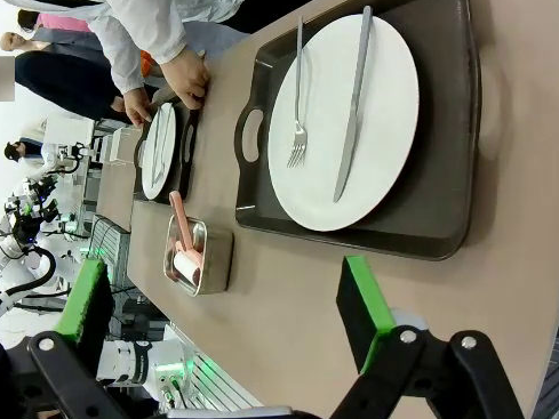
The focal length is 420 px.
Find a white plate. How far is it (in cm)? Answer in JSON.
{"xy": [161, 128], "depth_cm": 111.3}
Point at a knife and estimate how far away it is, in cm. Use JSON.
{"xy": [350, 142], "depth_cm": 44.8}
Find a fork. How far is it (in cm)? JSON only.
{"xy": [302, 136], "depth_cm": 53.5}
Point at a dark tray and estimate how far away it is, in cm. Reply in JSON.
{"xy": [421, 219], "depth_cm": 36.1}
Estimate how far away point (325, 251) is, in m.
0.48
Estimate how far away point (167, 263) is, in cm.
78.9
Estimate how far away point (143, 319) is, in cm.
254.9
